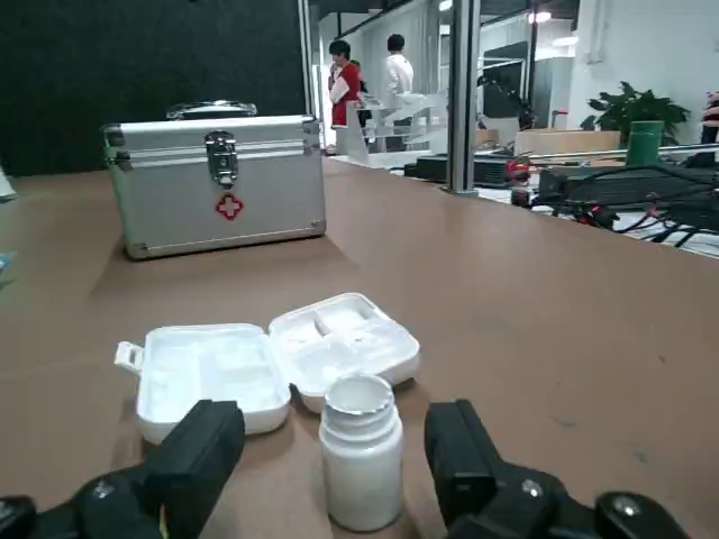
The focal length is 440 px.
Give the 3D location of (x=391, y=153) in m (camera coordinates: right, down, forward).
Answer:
(0.102, -0.431, 1.547)

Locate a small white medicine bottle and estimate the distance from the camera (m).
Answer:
(361, 450), 0.157 m

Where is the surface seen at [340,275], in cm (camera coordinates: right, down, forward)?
(-2.3, 0.2, 45.0)

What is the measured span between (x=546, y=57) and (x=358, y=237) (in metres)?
5.60

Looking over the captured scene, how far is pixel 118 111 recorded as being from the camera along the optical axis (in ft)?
5.31

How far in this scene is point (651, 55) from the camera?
3596mm

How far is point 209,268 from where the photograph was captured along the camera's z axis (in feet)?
1.60

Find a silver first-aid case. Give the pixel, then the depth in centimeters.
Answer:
[214,180], 51.9 centimeters

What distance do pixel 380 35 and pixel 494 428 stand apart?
19.019 feet

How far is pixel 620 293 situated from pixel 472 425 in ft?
1.04

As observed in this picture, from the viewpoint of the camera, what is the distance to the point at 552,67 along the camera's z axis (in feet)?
16.58

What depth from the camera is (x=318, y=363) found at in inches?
10.21

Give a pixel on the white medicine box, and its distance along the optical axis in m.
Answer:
[269,361], 0.270 m

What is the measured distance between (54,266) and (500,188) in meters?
0.82

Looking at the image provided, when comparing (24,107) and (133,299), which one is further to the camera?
(24,107)

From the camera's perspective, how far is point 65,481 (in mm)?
201

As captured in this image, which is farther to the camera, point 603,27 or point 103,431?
point 603,27

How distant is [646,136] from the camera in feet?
2.74

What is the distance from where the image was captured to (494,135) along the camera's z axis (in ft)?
5.77

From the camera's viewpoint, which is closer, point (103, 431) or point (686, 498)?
point (686, 498)
